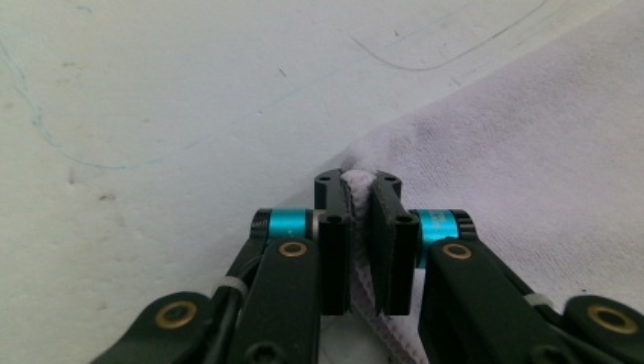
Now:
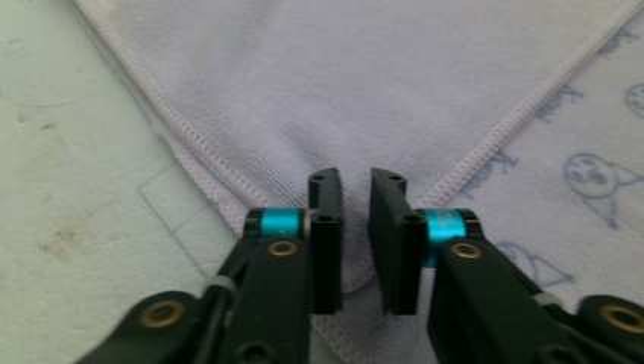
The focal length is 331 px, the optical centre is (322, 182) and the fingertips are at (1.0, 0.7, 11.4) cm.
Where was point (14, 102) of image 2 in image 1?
[66, 153]
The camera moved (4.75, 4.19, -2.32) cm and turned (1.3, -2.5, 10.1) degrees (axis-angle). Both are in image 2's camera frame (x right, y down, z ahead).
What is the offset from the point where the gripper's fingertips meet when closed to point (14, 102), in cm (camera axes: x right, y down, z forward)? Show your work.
Match in image 1: (66, 153)
Lens distortion: small
With the camera's turn undone = (66, 153) rotated by (-1.3, 2.5, -10.1) degrees = (88, 204)
Shift in y = 204 - 102 = 102 px
Pixels from centre = 204 - 182 = 22 px
Depth = (focal length · move down - pixels from centre · move ahead) / shift = (331 · 4.19 - 22 · (-2.32)) / 102 = (1386.89 - (-51.04)) / 102 = 1437.93 / 102 = 14.1 cm
Right of the camera = (x - centre x) · depth / focal length = (14 - 322) · 14.1 / 331 = -13.1 cm
Down from the camera = (y - centre y) · depth / focal length = (102 - 182) · 14.1 / 331 = -3.4 cm
From the fingertips = (right, down, depth) - fingertips = (-13.1, -3.4, 14.1) - (1.0, 0.7, 11.4) = (-14.1, -4.1, 2.7) cm
Between the fingers? no
